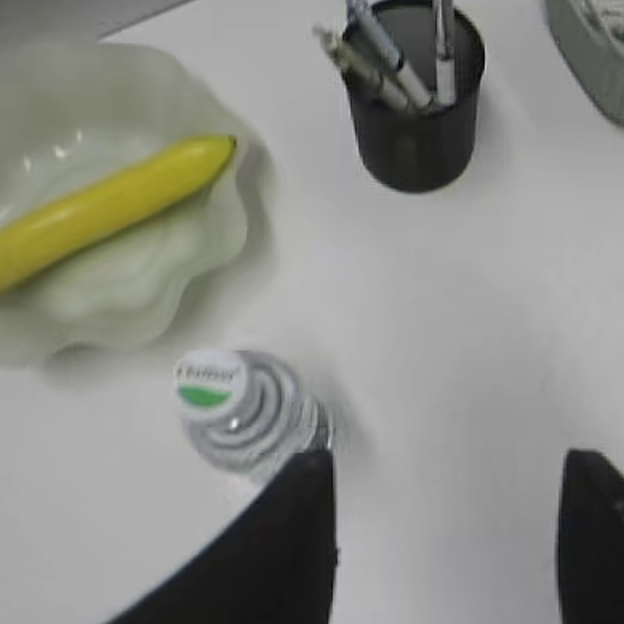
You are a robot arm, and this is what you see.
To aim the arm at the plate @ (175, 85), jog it 16.4 cm to the left and 1.7 cm up.
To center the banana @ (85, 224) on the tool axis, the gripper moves 21.3 cm to the left and 6.0 cm down.
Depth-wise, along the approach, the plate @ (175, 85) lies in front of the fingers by 40.8 cm.
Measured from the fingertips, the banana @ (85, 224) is 42.4 cm away.
